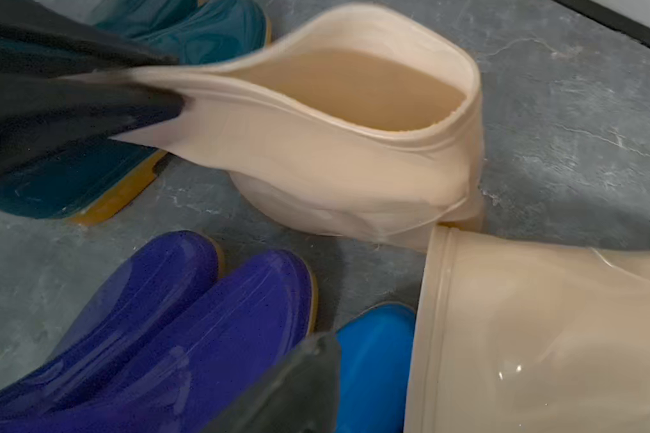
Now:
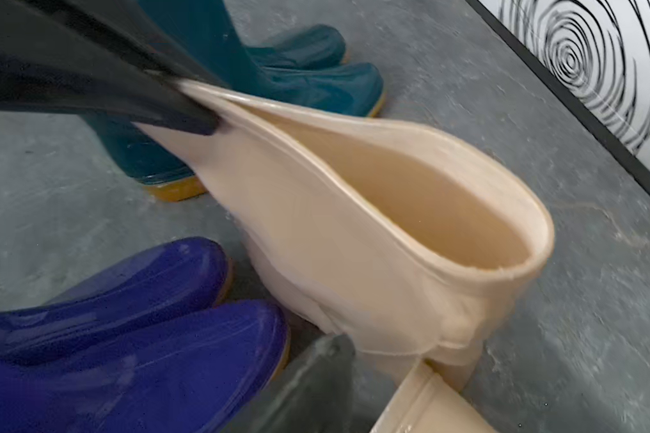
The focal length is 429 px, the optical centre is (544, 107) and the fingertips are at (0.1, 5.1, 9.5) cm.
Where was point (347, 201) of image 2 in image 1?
[317, 122]
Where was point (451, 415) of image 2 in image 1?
[477, 247]
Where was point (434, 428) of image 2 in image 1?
[468, 261]
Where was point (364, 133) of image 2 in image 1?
[298, 46]
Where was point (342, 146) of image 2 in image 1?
[286, 71]
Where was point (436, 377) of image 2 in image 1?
[453, 229]
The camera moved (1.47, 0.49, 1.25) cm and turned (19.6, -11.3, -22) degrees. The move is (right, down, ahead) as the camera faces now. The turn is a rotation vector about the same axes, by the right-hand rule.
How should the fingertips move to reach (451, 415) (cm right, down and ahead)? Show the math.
Same point in image 1: (477, 247)
Lens distortion: small, but non-square pixels can throw off triangulation
Estimated depth ≈ 25.6 cm
Right of the camera ≈ -5.5 cm
Down from the camera ≈ 17.1 cm
From the fingertips = (right, down, depth) - fingertips = (-5.5, 17.1, 25.6) - (0.1, 5.1, 9.5) = (-5.6, 12.0, 16.1) cm
Between the fingers? no
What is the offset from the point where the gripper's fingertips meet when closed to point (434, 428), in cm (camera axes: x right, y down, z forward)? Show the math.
Same point in image 1: (468, 261)
Lens distortion: small, but non-square pixels can throw off triangulation
Estimated depth ≈ 24.9 cm
Right of the camera ≈ -6.4 cm
Down from the camera ≈ 17.4 cm
From the fingertips = (right, down, depth) - fingertips = (-6.4, 17.4, 24.9) - (0.1, 5.1, 9.5) = (-6.5, 12.3, 15.4) cm
Between the fingers? no
